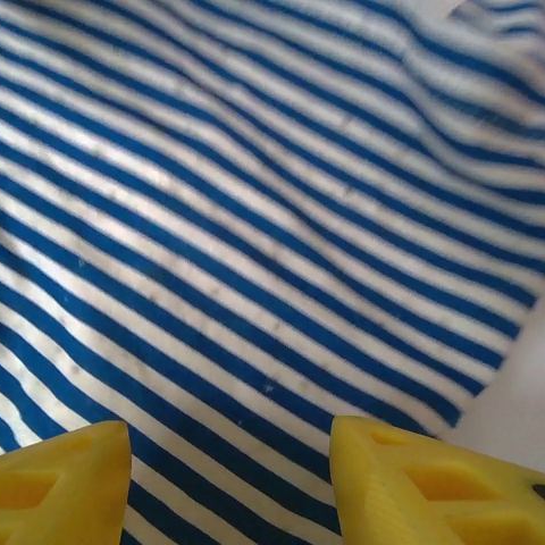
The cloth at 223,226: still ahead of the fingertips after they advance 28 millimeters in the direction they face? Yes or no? Yes.
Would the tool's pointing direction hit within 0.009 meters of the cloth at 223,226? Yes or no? No.
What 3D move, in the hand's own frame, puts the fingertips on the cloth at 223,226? 1 millimeter to the left, then 22 millimeters up, then 69 millimeters forward.
